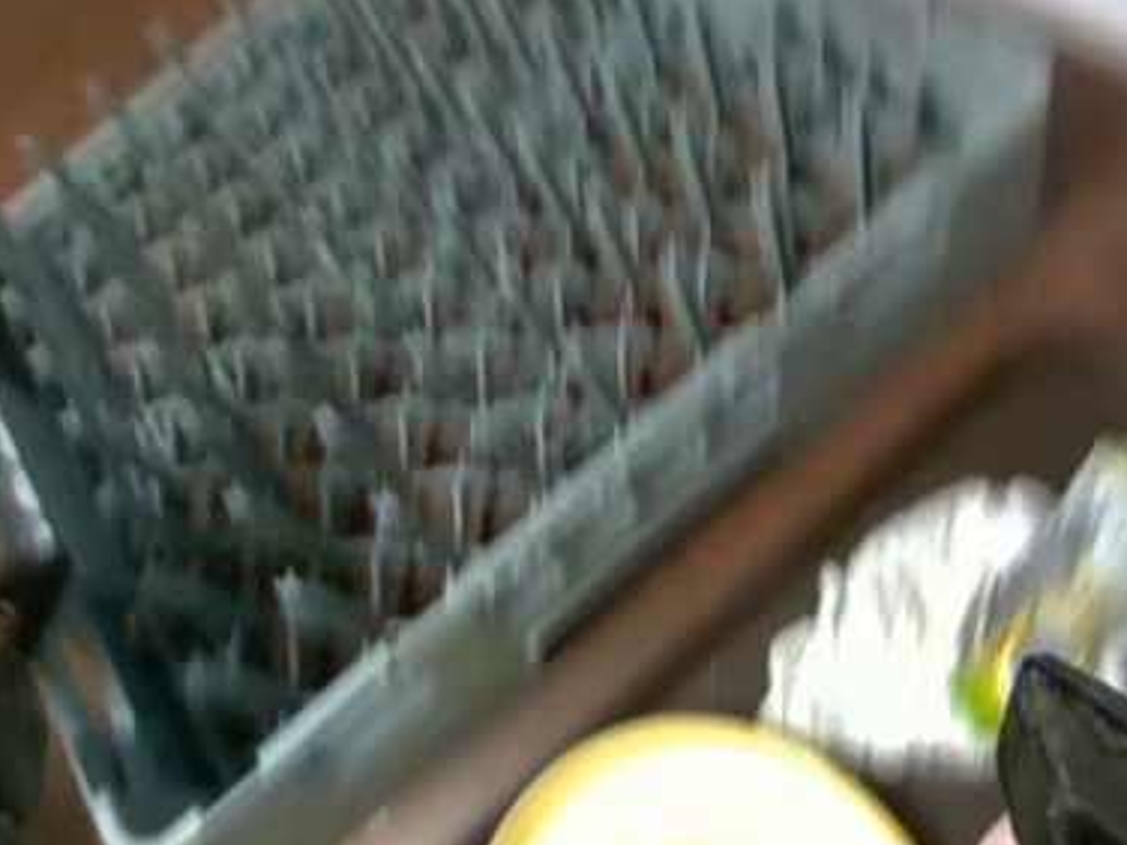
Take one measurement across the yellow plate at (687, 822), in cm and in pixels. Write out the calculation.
Physical size ≈ 15.3 cm
Edges: (505, 821), (891, 821)
Apparent size = 891 - 505 = 386 px
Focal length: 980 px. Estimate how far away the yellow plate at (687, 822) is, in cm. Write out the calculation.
Depth = focal length × physical size / apparent size = 980 × 15.3 / 386 = 38.8 cm
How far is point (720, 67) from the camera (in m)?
0.543
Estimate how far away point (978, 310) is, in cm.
44.9
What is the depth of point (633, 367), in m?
0.484
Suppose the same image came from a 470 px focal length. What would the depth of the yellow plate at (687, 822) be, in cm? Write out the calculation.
Depth = focal length × physical size / apparent size = 470 × 15.3 / 386 = 18.6 cm
